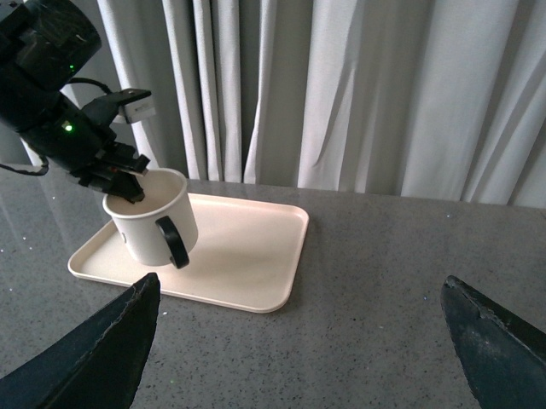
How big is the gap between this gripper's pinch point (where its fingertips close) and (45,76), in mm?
290

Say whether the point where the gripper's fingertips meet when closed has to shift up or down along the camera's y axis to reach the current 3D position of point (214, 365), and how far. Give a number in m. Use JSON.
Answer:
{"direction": "down", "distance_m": 0.138}

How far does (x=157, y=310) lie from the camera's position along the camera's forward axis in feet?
0.322

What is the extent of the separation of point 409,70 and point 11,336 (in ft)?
2.071

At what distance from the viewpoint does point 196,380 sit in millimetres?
330

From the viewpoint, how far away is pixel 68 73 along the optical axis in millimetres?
282

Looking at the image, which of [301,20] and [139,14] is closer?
[301,20]

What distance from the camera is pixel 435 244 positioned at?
0.509 m

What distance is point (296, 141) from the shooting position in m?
0.626

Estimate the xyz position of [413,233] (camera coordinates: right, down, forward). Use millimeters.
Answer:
(220, 39, 533)

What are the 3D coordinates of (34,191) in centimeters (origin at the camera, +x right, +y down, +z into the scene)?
(-46.3, -3.3, 65.2)

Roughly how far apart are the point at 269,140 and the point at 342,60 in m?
0.197

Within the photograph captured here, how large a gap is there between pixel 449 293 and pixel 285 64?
0.514 meters

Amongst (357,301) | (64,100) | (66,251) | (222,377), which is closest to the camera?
(64,100)

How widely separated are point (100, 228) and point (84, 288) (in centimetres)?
13.9

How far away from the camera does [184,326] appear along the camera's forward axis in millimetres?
384

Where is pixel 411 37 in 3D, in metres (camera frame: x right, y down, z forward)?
(0.202, -0.252, 0.493)

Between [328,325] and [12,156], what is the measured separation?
0.799 metres

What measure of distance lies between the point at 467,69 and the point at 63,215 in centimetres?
67.6

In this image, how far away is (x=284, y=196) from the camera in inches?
24.94

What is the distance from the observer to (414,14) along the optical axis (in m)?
0.476

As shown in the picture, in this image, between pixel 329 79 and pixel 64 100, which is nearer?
pixel 64 100

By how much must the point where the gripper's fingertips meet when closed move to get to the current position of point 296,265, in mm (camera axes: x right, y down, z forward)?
(24, 55, 363)

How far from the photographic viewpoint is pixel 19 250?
50.1 centimetres

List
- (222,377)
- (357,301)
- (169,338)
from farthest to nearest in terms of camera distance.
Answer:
(357,301), (169,338), (222,377)

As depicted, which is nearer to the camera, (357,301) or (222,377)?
(222,377)

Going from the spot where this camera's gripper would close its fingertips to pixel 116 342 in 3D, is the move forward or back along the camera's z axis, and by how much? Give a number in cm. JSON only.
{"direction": "back", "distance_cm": 2.5}
